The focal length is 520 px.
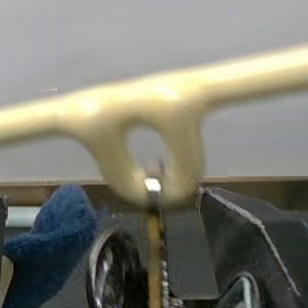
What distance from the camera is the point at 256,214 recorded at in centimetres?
8.7

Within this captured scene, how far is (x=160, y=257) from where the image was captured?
92 millimetres

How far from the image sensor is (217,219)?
9.3 cm

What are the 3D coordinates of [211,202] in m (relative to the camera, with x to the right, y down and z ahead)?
(0.010, 0.008, 0.093)

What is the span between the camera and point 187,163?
9.3 centimetres

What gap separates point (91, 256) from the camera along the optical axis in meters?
0.090

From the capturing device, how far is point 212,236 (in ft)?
0.311

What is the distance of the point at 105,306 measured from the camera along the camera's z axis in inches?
3.45

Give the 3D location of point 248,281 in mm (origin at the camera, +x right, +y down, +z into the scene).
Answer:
(14, 19, 81)

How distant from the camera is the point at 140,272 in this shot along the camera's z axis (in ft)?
0.307

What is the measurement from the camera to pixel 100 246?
90 millimetres
